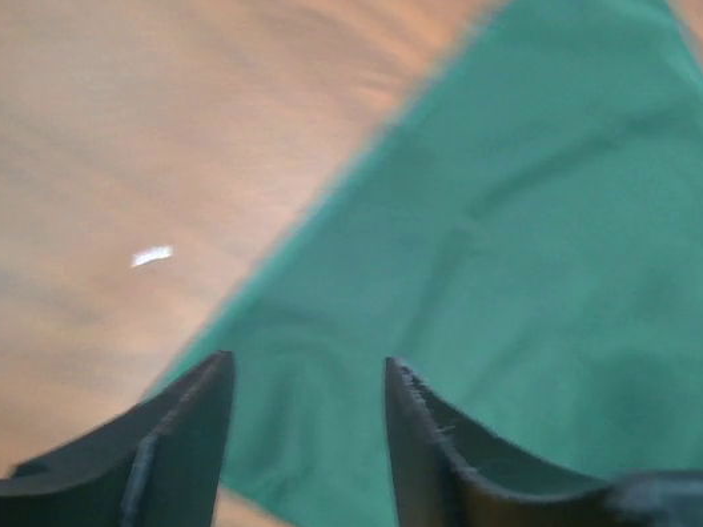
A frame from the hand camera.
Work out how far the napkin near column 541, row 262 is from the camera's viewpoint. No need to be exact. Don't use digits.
thirty-nine centimetres
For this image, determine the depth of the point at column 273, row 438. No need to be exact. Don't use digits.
thirty-three centimetres
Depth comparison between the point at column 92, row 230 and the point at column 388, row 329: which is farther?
the point at column 388, row 329
